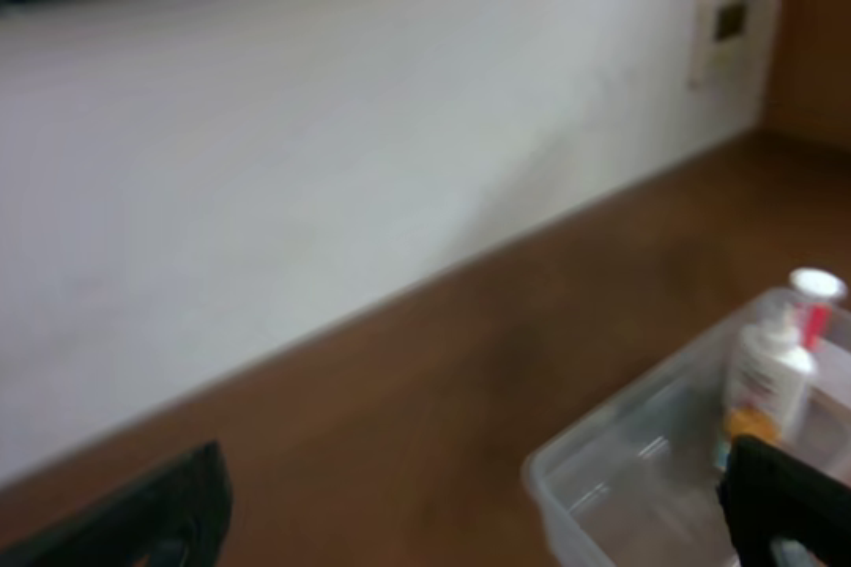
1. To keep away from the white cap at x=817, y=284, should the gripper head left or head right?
left
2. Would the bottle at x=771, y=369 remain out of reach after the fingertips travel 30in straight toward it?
no
